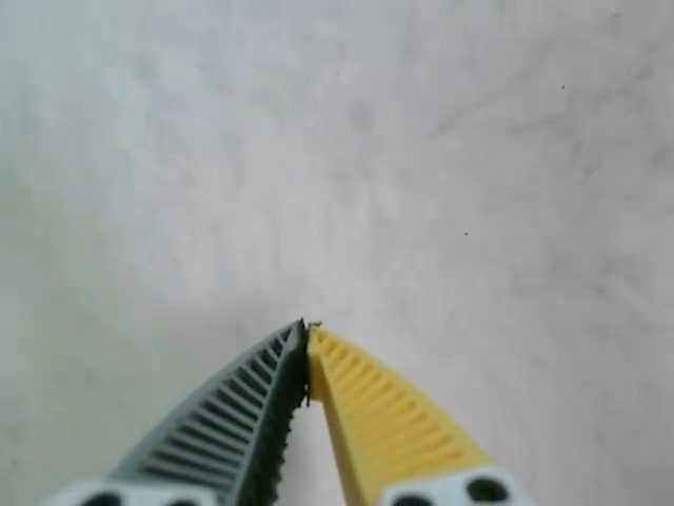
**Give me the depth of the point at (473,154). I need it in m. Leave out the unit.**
0.167

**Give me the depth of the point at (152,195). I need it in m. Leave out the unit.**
0.172

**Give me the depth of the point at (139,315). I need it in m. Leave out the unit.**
0.162

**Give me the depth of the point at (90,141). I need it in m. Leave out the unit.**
0.179

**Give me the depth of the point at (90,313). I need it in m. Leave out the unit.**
0.164

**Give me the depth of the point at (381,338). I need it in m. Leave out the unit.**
0.155

